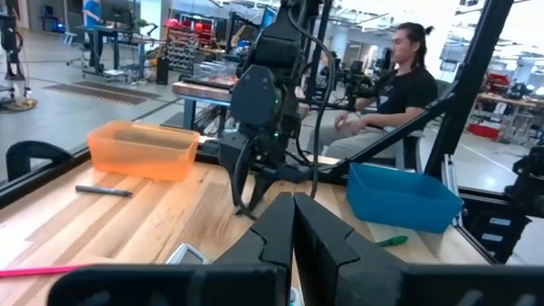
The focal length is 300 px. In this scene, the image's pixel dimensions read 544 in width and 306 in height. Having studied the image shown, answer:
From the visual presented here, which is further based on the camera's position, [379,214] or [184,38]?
[184,38]

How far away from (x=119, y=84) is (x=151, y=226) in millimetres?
5530

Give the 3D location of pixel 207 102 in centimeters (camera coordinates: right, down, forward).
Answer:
(-36.1, -28.2, 166.4)

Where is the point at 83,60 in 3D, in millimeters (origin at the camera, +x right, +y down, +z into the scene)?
(-3242, -1587, 5038)

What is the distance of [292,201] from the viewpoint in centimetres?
9.5

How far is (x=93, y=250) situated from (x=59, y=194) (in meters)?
0.16

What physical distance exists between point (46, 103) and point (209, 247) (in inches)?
165.95

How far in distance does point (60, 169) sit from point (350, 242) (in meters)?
0.58

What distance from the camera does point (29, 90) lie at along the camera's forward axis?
3912 millimetres

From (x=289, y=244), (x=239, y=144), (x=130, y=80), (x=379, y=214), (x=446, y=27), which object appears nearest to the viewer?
(x=289, y=244)

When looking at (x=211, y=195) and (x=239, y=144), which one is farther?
(x=211, y=195)

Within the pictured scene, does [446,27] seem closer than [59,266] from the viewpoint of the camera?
No

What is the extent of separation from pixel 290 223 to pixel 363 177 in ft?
1.89

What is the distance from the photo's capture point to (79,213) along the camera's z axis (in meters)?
0.42

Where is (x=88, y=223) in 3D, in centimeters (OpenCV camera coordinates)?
(-25.4, 9.7, 40.3)

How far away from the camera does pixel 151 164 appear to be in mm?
548

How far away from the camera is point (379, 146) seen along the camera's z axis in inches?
25.29

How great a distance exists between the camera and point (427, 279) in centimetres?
3.5

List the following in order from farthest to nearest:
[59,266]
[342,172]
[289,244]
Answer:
[342,172], [59,266], [289,244]

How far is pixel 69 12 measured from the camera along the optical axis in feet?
15.45

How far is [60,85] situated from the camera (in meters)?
4.51

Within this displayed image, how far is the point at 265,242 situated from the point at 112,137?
0.62 metres

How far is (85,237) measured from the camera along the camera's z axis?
0.38m
